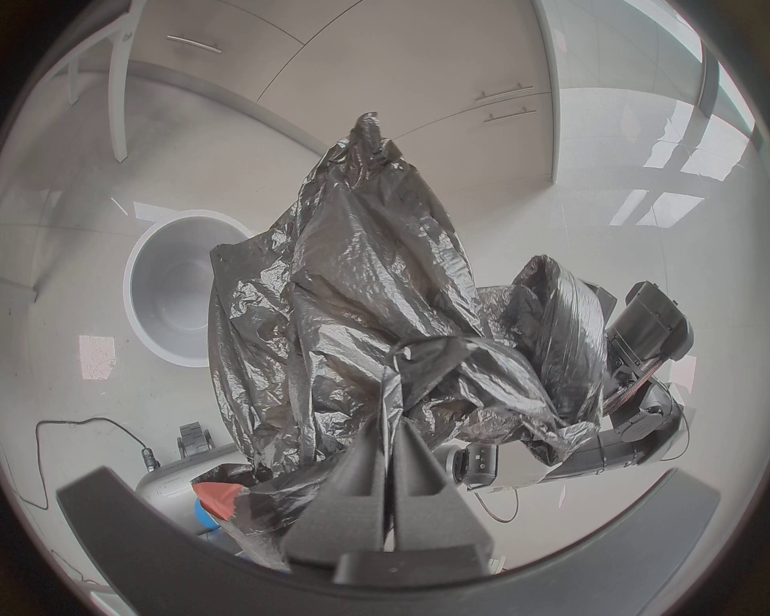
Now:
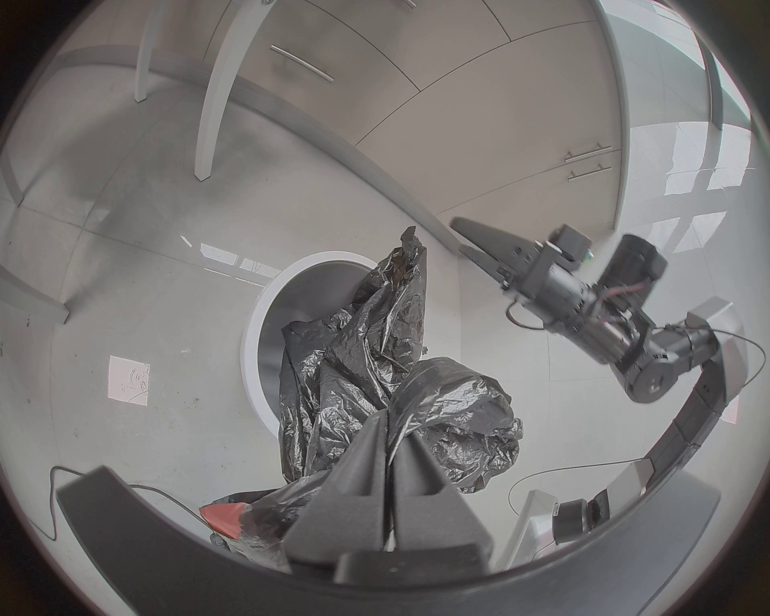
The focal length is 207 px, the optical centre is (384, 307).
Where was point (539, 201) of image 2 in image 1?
[458, 146]
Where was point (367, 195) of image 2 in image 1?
[280, 145]
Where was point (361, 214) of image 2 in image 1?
[270, 165]
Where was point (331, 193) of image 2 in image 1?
[238, 148]
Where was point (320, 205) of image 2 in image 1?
[225, 161]
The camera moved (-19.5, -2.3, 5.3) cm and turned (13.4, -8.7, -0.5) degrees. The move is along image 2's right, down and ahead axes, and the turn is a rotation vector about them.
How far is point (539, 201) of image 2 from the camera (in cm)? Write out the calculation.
In image 1: (458, 146)
Lens distortion: too large to triangulate
Depth by eye ≈ 56.0 cm
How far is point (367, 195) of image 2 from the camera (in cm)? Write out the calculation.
In image 1: (280, 145)
Lens distortion: too large to triangulate
Depth by eye ≈ 64.8 cm
